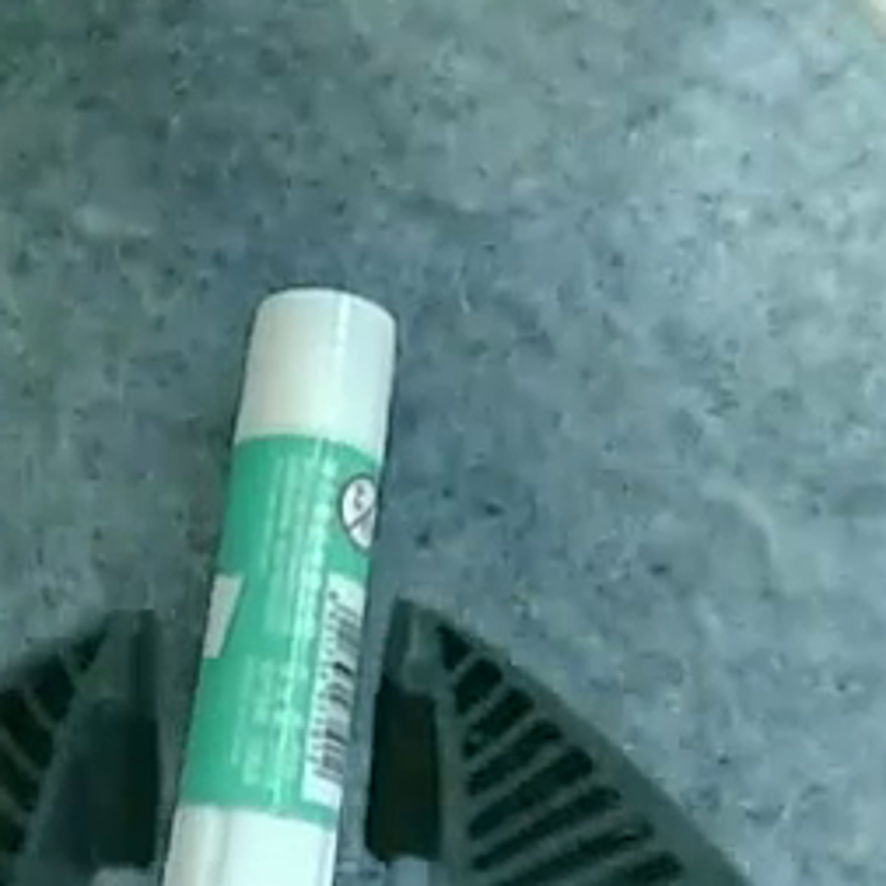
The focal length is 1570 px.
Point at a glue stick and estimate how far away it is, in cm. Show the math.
Pixel: (288, 600)
Edges: (206, 601), (363, 621)
Apparent size = sqrt((363 - 206)^2 + (621 - 601)^2) = 158 px
True size: about 2.0 cm
Distance from the camera = focal length * true size / apparent size = 1570 * 2.0 / 158 = 19.9 cm
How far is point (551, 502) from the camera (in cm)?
21.0
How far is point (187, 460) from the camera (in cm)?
22.4
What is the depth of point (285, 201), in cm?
24.2
